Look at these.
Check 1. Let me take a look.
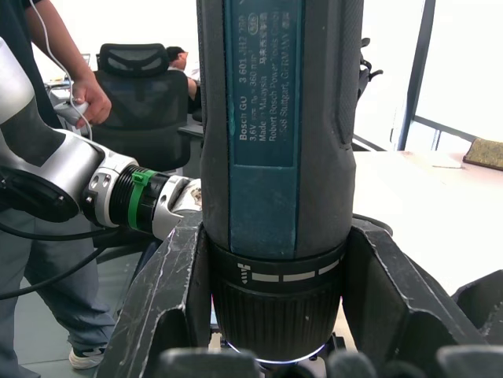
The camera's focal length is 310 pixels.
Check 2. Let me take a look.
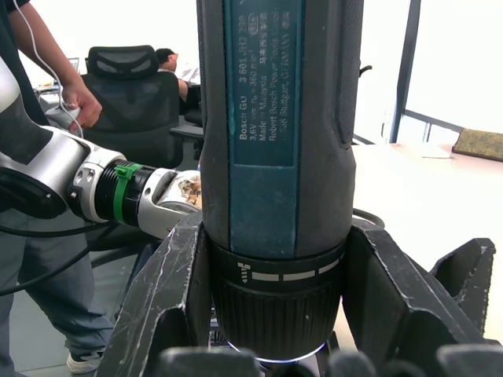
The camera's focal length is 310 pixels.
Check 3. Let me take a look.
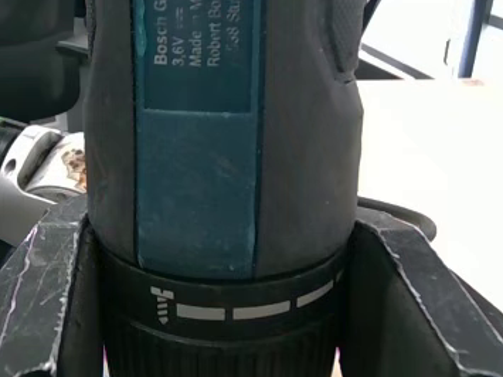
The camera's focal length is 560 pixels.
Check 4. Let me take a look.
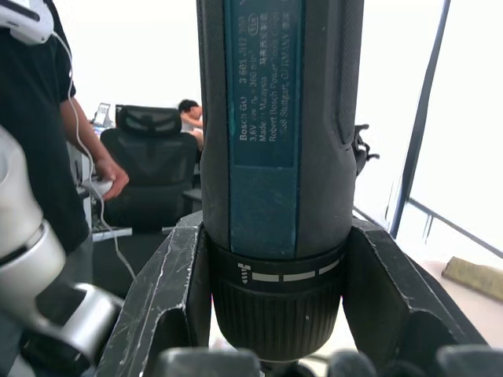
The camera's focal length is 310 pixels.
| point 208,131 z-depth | 2.7 in. |
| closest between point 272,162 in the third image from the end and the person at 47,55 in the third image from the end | Point 272,162 in the third image from the end. |
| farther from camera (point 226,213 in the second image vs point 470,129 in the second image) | Point 470,129 in the second image. |
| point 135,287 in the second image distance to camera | 2.5 in. |
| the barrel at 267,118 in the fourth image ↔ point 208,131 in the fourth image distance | 0.5 in. |
